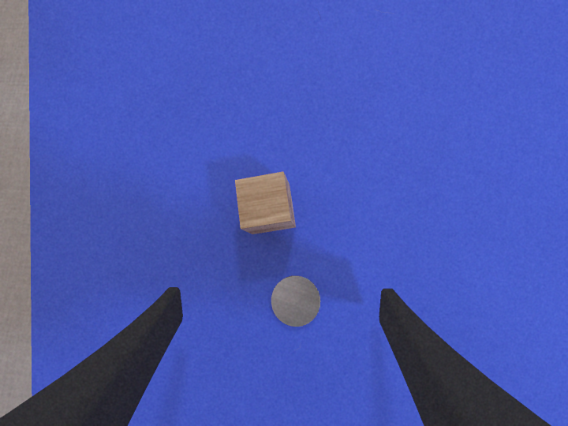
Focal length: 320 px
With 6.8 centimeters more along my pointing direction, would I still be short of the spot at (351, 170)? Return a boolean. False
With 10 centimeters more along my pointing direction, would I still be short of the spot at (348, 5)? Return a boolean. False
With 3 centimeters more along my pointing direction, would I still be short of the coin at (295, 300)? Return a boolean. False
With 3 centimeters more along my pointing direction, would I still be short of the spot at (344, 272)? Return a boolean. False
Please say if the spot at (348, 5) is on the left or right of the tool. right
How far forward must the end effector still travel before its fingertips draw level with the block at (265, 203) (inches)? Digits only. 0.6
